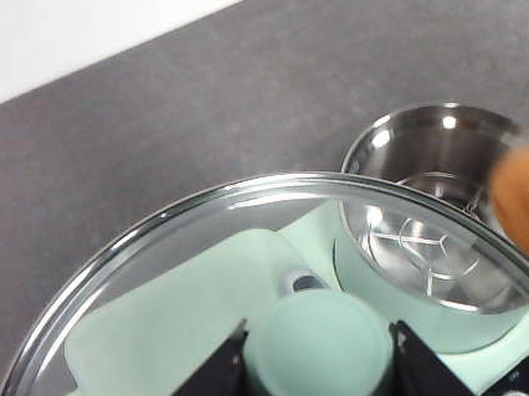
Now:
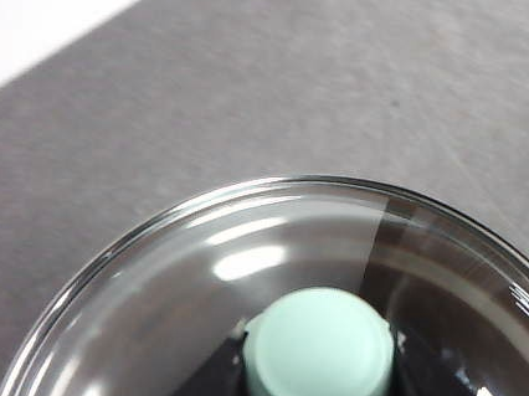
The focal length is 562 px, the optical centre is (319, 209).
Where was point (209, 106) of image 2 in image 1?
[409, 35]
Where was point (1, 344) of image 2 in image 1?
[267, 144]
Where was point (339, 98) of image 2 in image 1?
[501, 52]
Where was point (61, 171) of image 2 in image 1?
[309, 54]
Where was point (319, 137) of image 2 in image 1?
[480, 75]
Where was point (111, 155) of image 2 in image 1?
[340, 52]
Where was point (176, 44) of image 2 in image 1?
out of view
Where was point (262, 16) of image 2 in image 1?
out of view
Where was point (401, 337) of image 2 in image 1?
on the gripper
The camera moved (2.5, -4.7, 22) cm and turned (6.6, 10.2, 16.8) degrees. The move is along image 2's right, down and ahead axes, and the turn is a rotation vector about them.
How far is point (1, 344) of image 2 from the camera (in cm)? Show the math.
Same point in image 1: (267, 144)
Lens distortion: small
With the camera's turn undone = (267, 144) rotated by (-6.6, -10.2, -16.8) degrees = (157, 240)
Parallax in x = 157 - 1 = 156 px
Pixels from centre = 157 - 319 = -162 px
Depth = (focal length · move right - pixels from centre · move ahead) / parallax = (562 · 2.5 - (-162) · 22) / 156 = (1405 - (-3564)) / 156 = 4969 / 156 = 31.9 cm
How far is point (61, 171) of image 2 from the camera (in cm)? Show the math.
Same point in image 1: (309, 54)
Lens distortion: small
With the camera's turn undone = (309, 54) rotated by (-6.6, -10.2, -16.8) degrees = (175, 142)
Parallax in x = 175 - 61 = 114 px
Pixels from centre = 175 - 319 = -144 px
Depth = (focal length · move right - pixels from centre · move ahead) / parallax = (562 · 2.5 - (-144) · 22) / 114 = (1405 - (-3168)) / 114 = 4573 / 114 = 40.1 cm
